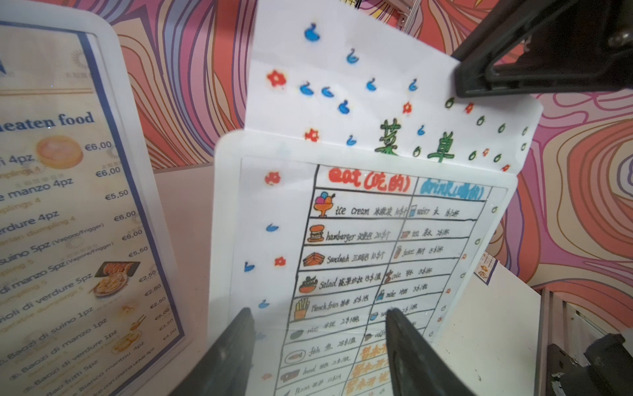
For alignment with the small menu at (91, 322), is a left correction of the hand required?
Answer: yes
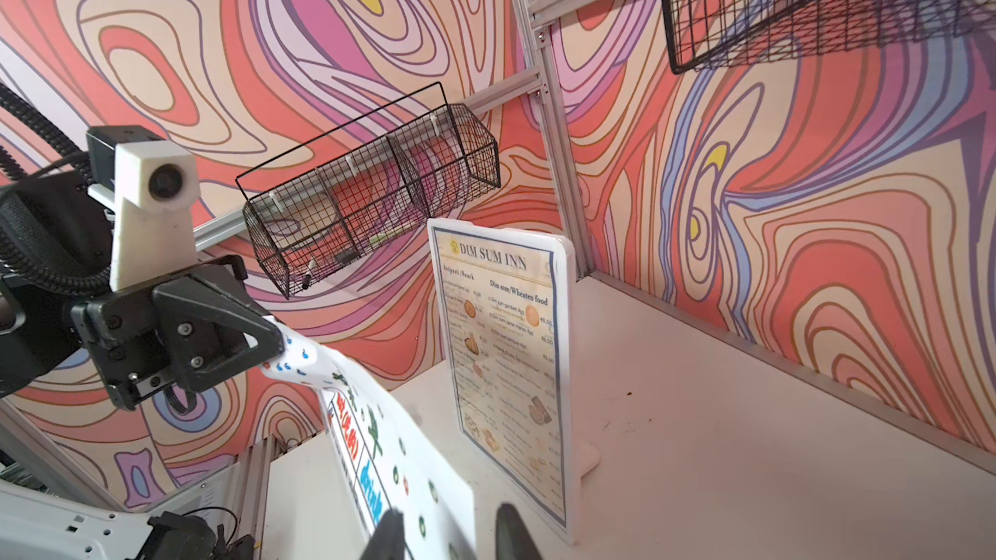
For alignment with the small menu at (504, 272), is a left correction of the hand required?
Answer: no
